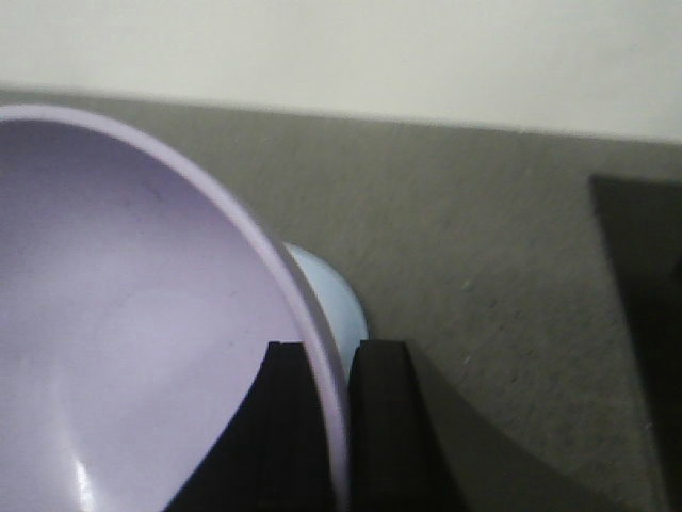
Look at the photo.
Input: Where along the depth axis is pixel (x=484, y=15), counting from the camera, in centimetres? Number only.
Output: 57.3
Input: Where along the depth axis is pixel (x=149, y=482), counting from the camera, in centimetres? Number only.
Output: 15.2
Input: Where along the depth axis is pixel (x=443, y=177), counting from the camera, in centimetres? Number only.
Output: 55.7
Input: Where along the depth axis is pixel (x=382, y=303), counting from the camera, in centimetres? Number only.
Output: 41.5
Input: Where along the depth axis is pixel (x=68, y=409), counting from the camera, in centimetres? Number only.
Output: 15.8
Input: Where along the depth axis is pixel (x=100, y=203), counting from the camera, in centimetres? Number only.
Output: 13.7
